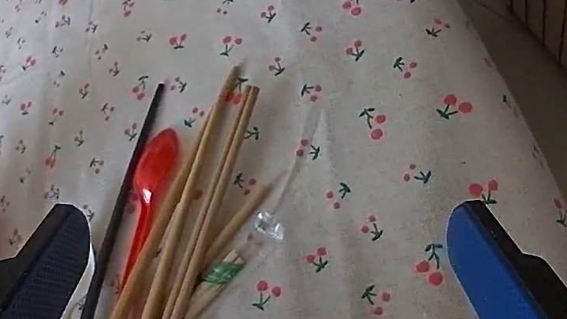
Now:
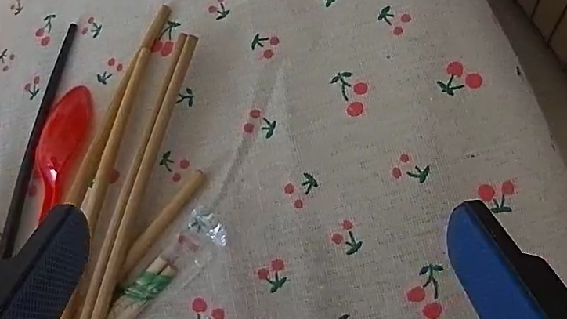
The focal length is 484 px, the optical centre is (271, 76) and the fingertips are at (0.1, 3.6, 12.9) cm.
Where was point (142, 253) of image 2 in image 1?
[219, 249]
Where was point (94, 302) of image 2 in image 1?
[179, 288]
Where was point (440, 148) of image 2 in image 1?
[439, 158]
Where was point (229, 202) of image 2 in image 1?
[286, 207]
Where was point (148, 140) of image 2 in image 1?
[223, 166]
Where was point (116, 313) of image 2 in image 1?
[197, 295]
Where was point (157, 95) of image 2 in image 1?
[229, 133]
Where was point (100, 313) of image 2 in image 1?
[184, 297]
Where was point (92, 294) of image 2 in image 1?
[178, 282]
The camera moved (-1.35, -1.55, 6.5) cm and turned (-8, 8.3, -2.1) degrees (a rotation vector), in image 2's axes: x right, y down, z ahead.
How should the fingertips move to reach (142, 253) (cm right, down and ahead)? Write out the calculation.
Same point in image 1: (219, 249)
Lens distortion: large, but it has little effect on this depth
Without the rotation = (219, 249) rotated by (8, -8.3, 2.1) degrees = (145, 176)
Disparity in y = 176 - 253 = -77 px
Pixels from centre = 176 - 76 = 100 px
Depth = (focal length · move down - pixels from centre · move ahead) / disparity = (484 · (-1.55) - 100 · 6.5) / (-77) = (-750.2 - 650) / (-77) = -1400.2 / (-77) = 18.2 cm
Right of the camera ≈ -5.2 cm
Down from the camera ≈ 7.2 cm
Offset = (right, down, depth) - fingertips = (-5.2, 7.2, 18.2) - (0.1, 3.6, 12.9) = (-5.3, 3.6, 5.3) cm
Would closing now pinch that exact spot? no
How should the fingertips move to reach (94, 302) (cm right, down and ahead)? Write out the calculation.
Same point in image 1: (179, 288)
Lens distortion: too large to triangulate
Depth ≈ 16.7 cm
Right of the camera ≈ -7.0 cm
Down from the camera ≈ 8.9 cm
Offset = (right, down, depth) - fingertips = (-7.0, 8.9, 16.7) - (0.1, 3.6, 12.9) = (-7.1, 5.3, 3.8) cm
Would closing now pinch that exact spot? no
